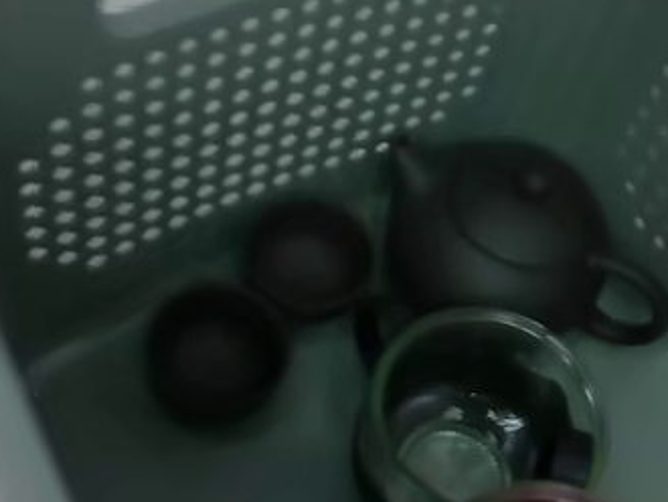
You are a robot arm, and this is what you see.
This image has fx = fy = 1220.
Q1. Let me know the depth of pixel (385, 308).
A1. Roughly 434 mm

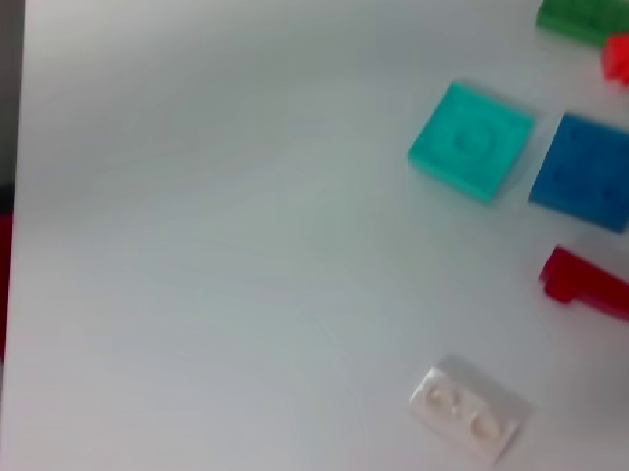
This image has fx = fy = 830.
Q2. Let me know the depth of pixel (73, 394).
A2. Roughly 288 mm

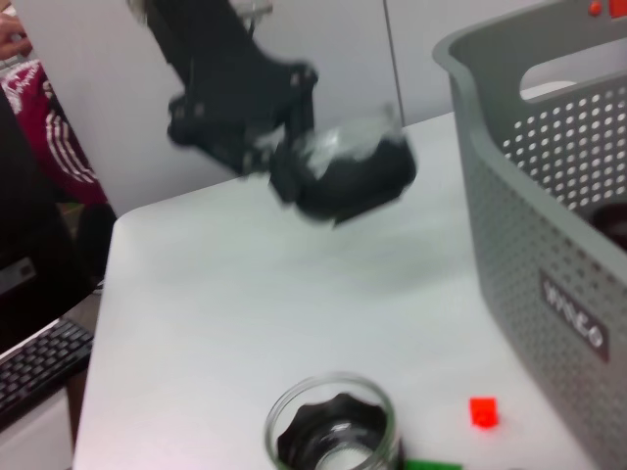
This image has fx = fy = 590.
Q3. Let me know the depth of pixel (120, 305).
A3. Roughly 572 mm

